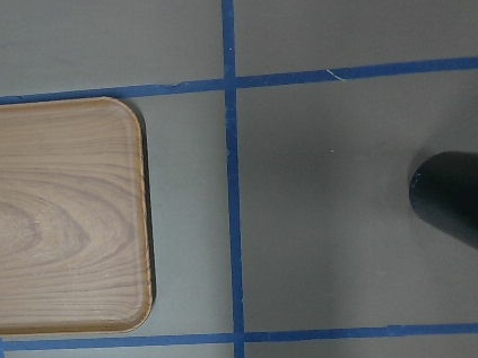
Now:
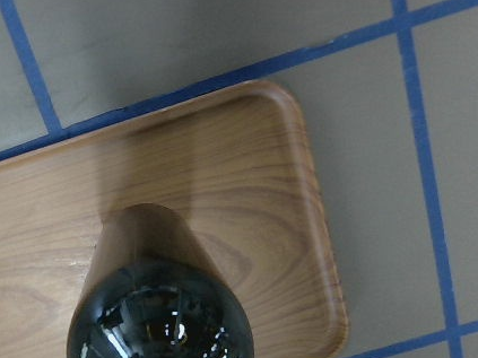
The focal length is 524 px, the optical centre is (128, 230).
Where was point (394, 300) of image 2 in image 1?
[197, 299]
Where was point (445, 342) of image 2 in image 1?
[232, 344]
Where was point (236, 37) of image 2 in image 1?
[107, 65]
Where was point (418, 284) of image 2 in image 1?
[217, 289]
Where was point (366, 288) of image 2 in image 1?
[176, 282]
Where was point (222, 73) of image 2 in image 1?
[92, 89]
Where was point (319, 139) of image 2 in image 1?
[156, 155]
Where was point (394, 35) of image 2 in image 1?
[223, 91]
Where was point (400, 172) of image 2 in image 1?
[214, 195]
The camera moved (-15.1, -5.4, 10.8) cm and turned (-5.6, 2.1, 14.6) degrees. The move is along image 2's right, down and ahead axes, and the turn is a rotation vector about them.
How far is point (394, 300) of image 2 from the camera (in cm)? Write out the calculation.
In image 1: (197, 299)
Lens distortion: small
Corrected for the turn = (197, 299) rotated by (5.6, -2.1, -14.6) degrees = (186, 231)
Shift in x = 186 − 394 = -208 px
Pixels from centre = 186 − 128 = 58 px
Depth = (focal length × move right − pixels from centre × move ahead) ÷ shift = (524 × (-15.1) − 58 × 10.8) ÷ (-208) = (-7912.4 − 626.4) ÷ (-208) = -8538.8 ÷ (-208) = 41.1 cm
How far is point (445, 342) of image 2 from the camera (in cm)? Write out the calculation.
In image 1: (232, 344)
Lens distortion: small
Corrected for the turn = (232, 344) rotated by (5.6, -2.1, -14.6) degrees = (229, 265)
Shift in x = 229 − 445 = -216 px
Pixels from centre = 229 − 128 = 101 px
Depth = (focal length × move right − pixels from centre × move ahead) ÷ shift = (524 × (-15.1) − 101 × 10.8) ÷ (-216) = (-7912.4 − 1090.8) ÷ (-216) = -9003.2 ÷ (-216) = 41.7 cm
